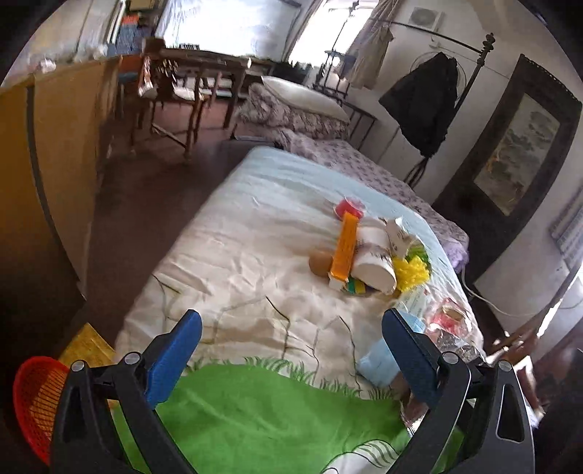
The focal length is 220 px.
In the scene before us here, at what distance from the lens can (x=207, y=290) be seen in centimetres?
18.9

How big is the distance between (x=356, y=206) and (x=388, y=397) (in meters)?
0.291

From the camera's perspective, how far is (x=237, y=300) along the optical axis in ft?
0.635

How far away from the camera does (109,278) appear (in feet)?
1.978

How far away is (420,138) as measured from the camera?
1.163 metres

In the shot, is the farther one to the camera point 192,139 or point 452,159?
point 192,139

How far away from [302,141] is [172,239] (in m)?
0.854

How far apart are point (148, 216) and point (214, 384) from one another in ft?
3.209

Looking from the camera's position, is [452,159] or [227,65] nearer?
[452,159]

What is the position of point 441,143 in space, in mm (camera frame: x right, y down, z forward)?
(1083, -760, 1237)

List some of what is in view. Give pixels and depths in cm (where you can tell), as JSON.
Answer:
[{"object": "white paper cup", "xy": [375, 260], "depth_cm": 24.9}, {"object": "light blue pack", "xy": [377, 358], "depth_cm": 17.2}, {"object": "red mesh basket", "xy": [35, 393]}, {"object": "orange box", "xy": [344, 248], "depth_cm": 26.3}, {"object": "yellow wrapper", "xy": [409, 271], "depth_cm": 25.2}, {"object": "wooden cabinet", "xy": [62, 164]}]

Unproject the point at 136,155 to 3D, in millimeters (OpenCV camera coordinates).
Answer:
(-1039, -622, 1139)

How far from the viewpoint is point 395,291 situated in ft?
0.875

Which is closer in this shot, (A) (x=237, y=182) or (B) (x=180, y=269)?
(B) (x=180, y=269)

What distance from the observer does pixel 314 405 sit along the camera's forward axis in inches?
5.39

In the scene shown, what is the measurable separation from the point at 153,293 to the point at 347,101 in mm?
2332

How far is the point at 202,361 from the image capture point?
0.142 metres

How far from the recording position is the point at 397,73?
136.5 cm
